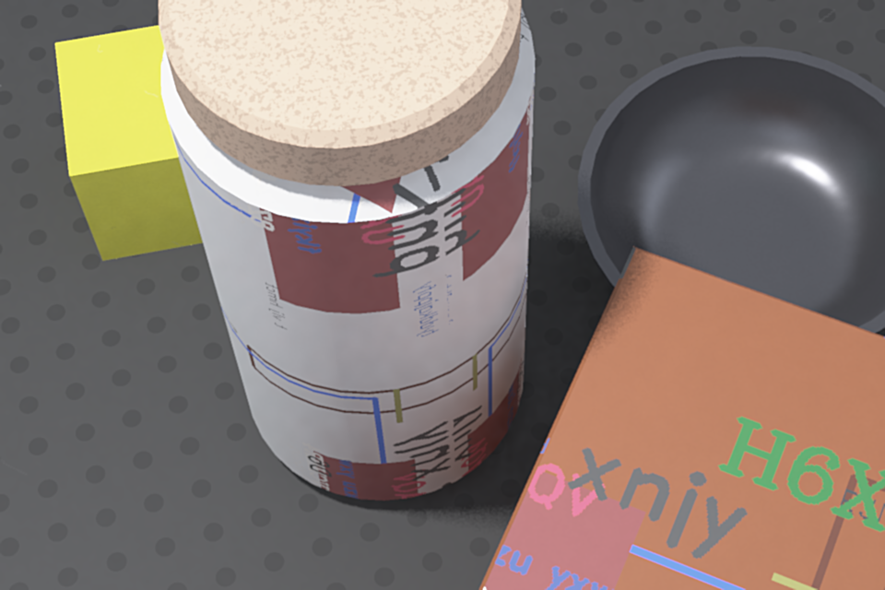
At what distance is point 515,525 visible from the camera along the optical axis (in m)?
0.32

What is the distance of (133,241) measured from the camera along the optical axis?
423 mm

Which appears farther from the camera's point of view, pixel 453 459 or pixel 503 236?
pixel 453 459

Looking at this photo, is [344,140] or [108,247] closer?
[344,140]

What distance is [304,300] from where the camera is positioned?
0.31 m

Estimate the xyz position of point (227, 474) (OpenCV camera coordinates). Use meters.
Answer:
(-0.050, 0.041, 0.400)

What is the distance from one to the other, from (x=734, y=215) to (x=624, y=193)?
28 mm

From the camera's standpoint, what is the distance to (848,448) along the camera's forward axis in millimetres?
327

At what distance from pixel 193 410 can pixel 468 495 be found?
68mm

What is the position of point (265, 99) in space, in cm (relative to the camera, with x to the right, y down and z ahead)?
(-2.8, -3.1, 27.3)

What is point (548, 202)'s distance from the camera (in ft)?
1.42

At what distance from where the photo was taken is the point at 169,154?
397 mm

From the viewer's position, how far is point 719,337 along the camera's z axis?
0.34 m

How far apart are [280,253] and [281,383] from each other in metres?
0.06

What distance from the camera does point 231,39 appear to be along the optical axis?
0.913ft

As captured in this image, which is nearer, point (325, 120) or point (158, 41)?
point (325, 120)

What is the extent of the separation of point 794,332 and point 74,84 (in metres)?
0.18
